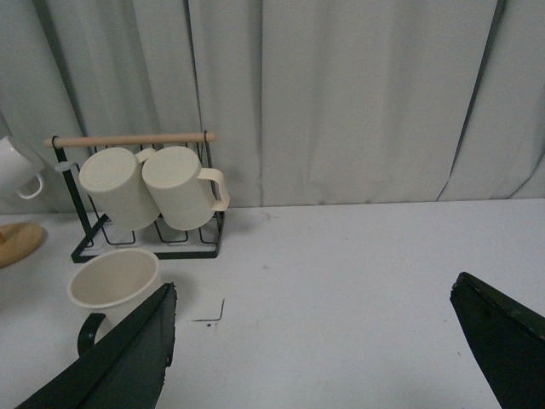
remaining stroke from the fingertips to the cup at (115,277) ... 9.2 inches
left or right from the jaws to the cup at (115,277) ... left
